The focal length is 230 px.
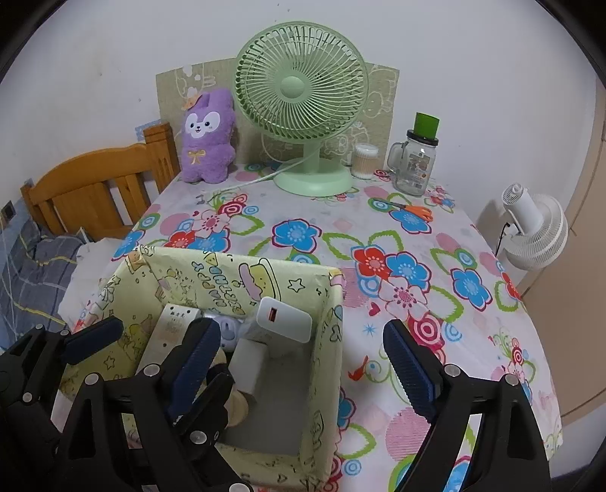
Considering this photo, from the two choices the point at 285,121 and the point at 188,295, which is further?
the point at 285,121

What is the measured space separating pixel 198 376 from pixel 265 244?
0.27 meters

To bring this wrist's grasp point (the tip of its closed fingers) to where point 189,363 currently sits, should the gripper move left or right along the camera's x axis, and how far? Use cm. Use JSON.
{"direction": "left", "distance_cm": 4.5}

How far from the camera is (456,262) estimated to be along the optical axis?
0.32m

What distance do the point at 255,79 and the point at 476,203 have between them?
2.535 feet

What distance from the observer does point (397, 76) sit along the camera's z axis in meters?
0.39

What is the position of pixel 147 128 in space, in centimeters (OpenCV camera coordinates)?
(-39.7, -33.9, 43.5)

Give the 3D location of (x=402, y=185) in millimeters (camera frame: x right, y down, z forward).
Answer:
(225, -165, 467)

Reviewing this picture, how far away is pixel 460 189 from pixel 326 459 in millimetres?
787

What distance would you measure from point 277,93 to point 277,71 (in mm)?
37

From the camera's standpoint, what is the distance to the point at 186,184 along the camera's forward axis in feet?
1.59

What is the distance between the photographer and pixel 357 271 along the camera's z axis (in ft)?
1.00

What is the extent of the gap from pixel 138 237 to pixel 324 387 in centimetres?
40.1

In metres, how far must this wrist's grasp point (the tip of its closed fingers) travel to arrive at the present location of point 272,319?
0.05

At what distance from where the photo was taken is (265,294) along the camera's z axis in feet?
0.65

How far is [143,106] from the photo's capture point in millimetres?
413

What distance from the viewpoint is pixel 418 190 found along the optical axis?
1.495 ft

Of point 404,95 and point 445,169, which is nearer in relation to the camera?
point 404,95

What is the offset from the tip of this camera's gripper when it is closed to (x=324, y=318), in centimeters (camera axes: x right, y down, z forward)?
(1.6, 0.6, 3.6)

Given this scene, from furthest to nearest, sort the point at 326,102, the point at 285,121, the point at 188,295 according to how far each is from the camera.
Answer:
the point at 285,121
the point at 326,102
the point at 188,295

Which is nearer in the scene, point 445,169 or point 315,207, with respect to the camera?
point 315,207

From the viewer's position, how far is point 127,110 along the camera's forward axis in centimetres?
40.9

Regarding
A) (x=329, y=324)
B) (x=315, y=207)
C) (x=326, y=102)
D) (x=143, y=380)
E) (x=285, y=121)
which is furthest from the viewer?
(x=315, y=207)

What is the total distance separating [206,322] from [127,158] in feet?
2.15

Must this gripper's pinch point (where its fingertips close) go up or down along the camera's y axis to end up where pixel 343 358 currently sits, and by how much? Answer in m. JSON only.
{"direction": "down", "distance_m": 0.065}

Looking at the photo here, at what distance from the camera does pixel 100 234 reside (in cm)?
63.9

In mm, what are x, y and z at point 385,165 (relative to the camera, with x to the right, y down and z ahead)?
(228, -253, 565)
